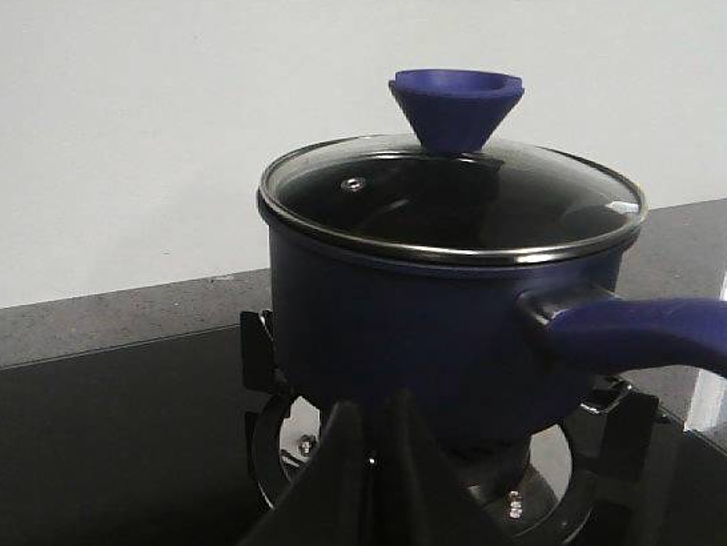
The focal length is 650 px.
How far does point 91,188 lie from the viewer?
493 mm

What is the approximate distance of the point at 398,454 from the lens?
0.09 m

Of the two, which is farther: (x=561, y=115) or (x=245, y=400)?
(x=561, y=115)

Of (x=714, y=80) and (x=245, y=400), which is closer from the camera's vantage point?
(x=245, y=400)

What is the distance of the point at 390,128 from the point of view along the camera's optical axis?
582 mm

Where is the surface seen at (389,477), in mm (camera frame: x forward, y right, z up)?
(93, 4, -29)

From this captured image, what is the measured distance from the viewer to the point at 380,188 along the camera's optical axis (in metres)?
0.26

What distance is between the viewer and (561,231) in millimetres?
231

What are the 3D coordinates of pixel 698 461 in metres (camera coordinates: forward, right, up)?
(0.364, 0.185, -0.104)

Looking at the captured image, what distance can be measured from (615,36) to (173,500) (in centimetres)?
58.6

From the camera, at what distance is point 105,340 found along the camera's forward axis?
0.46 metres

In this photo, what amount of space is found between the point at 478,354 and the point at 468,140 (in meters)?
0.10

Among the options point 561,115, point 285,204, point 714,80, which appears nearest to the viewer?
point 285,204

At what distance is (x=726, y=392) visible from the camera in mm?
433

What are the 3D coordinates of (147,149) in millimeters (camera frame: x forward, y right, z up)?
(499, -163, 93)

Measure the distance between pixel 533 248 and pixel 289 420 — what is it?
0.19 metres

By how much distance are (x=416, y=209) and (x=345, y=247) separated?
0.03 m

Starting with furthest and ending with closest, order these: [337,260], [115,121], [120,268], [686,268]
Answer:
[686,268] → [120,268] → [115,121] → [337,260]

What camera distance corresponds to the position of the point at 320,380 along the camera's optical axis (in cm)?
25.6

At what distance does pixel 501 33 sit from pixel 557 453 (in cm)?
40.3

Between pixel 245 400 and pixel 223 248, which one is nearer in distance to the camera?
pixel 245 400

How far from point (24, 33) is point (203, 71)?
117 millimetres

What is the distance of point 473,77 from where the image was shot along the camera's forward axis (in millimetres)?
305
